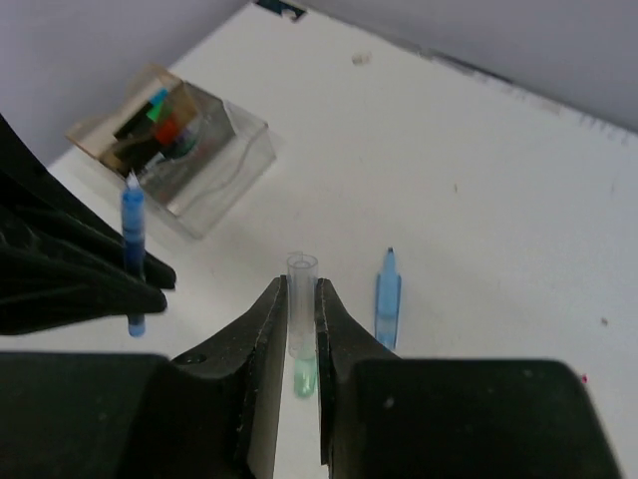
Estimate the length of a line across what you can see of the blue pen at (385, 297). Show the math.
Real size ≈ 2.5 cm
Opposite edges: (376, 297), (400, 299)
Size in pixels = √((400 - 376)² + (299 - 297)²) = 24 px
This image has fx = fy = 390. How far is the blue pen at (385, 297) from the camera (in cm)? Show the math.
Distance from the camera = focal length · real size / size in pixels = 390 · 2.5 / 24 = 40.6 cm
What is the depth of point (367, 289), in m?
0.434
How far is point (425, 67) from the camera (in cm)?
56.8
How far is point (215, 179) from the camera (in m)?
0.535
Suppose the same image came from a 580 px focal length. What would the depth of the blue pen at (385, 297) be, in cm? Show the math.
Distance from the camera = focal length · real size / size in pixels = 580 · 2.5 / 24 = 60.4 cm
